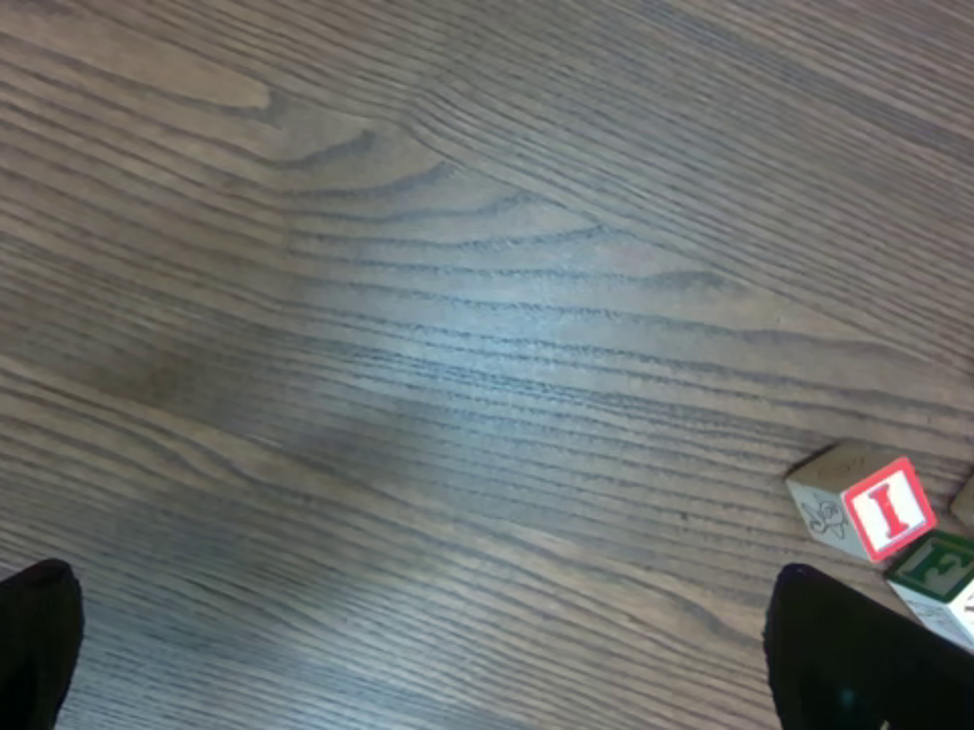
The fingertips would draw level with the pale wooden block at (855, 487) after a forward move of 0.123 m.
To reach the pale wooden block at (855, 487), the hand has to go right.
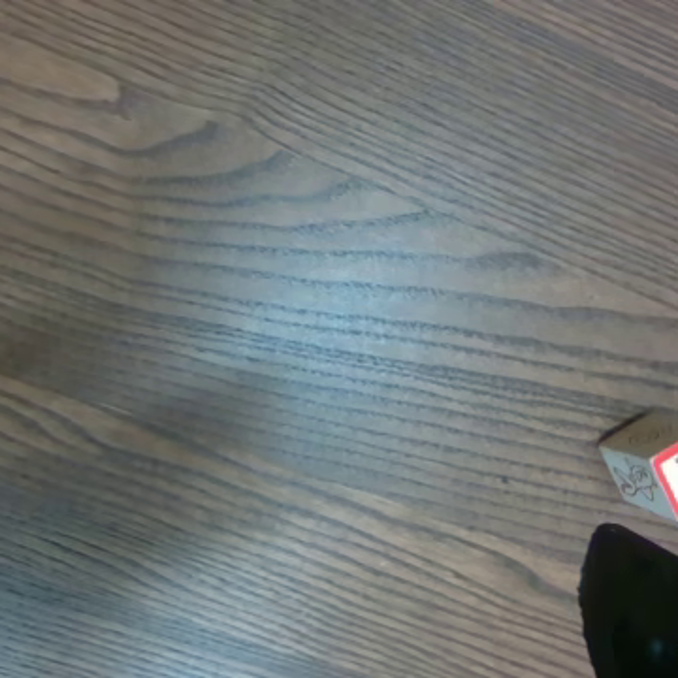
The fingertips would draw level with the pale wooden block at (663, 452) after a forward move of 0.122 m.
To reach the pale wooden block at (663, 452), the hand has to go right.
